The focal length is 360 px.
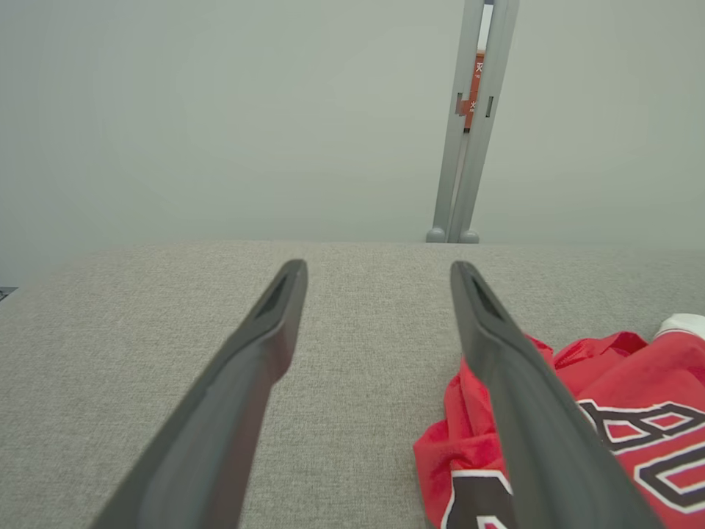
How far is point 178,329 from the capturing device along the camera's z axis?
0.291 meters

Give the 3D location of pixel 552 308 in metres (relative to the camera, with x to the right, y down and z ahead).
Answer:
(0.181, 0.040, 0.316)

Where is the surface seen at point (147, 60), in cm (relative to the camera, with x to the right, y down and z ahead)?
(-33.2, -33.0, 56.8)

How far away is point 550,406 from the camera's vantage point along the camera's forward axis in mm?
63

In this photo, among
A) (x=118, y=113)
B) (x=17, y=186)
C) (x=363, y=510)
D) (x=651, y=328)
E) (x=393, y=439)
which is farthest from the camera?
(x=17, y=186)

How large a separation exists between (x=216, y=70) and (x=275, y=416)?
0.569 meters

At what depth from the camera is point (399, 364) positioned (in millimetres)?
259

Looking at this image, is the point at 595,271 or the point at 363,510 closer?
the point at 363,510

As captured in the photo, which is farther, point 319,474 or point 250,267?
point 250,267

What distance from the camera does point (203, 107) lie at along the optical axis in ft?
1.996

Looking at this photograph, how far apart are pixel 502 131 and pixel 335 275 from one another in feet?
1.511

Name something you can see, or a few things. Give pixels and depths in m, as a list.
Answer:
- garment [669, 426]: 0.171 m
- grey upright post [471, 125]: 0.619 m

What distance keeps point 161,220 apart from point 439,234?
0.564 metres

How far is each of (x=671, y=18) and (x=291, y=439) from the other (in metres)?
0.798

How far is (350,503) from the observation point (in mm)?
187

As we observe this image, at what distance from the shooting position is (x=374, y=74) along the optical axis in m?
0.579

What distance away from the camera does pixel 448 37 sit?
549 mm

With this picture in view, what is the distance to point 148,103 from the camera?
60.5 cm
